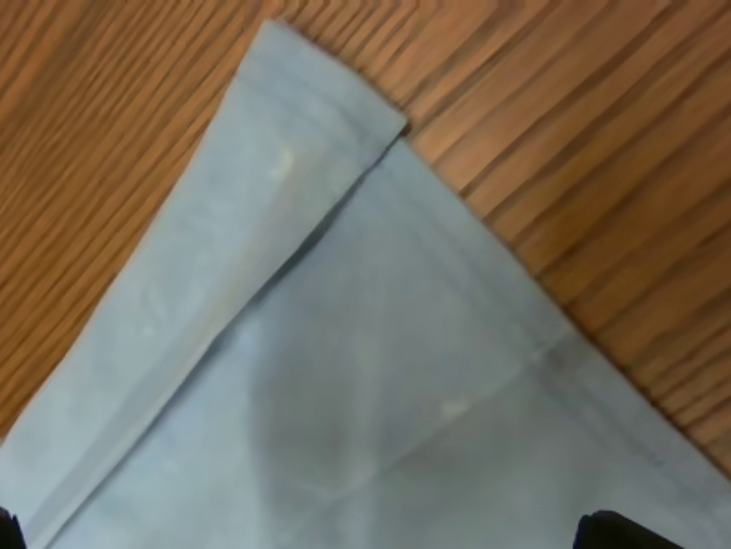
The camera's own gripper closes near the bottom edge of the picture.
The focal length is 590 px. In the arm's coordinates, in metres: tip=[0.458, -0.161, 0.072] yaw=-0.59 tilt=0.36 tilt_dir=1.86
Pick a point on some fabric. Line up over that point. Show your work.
Fabric: at (324, 437)
Spot straight below the gripper: (374, 397)
Gap right in the picture ≈ -0.014 m
Gap up in the picture ≈ -0.014 m
Picture right, in the arm's axes = (cos(yaw), sin(yaw)) = (cos(-0.59), sin(-0.59)) = (0.831, -0.556)
Picture up, in the arm's axes = (-sin(yaw), cos(yaw)) = (0.556, 0.831)
Move = gap right × picture right + gap up × picture up = -0.014 × (0.831, -0.556) + (-0.014) × (0.556, 0.831) = (-0.019, -0.004) m
Target = tip + move = (0.458, -0.161) + (-0.019, -0.004) = (0.439, -0.165) m
Length of the move = √((-0.019)² + (-0.004)²) = 0.019 m
Already lined up (within 0.02 m)? 0.019 < 0.02, so yes
